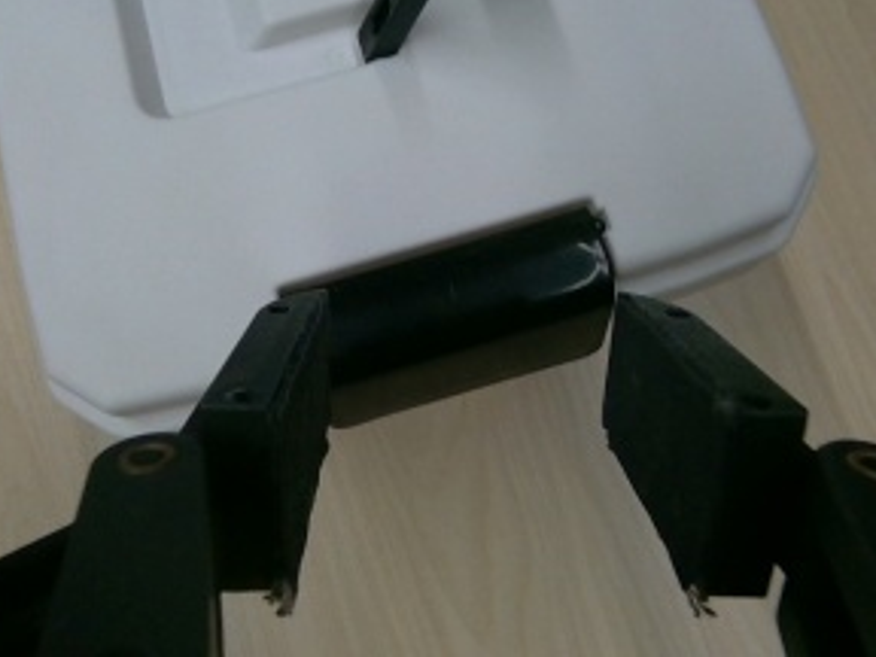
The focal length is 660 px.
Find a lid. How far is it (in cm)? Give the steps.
Position in the image: (217, 202)
Endpoints: (6, 189), (772, 51)
Apparent size = √((772 − 6)² + (189 − 51)²) = 778 px
Physical size ≈ 17.1 cm
Depth = focal length × physical size / apparent size = 660 × 17.1 / 778 = 14.5 cm
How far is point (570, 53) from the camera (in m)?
0.145
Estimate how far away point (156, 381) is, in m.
0.133
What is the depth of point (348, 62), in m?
0.150
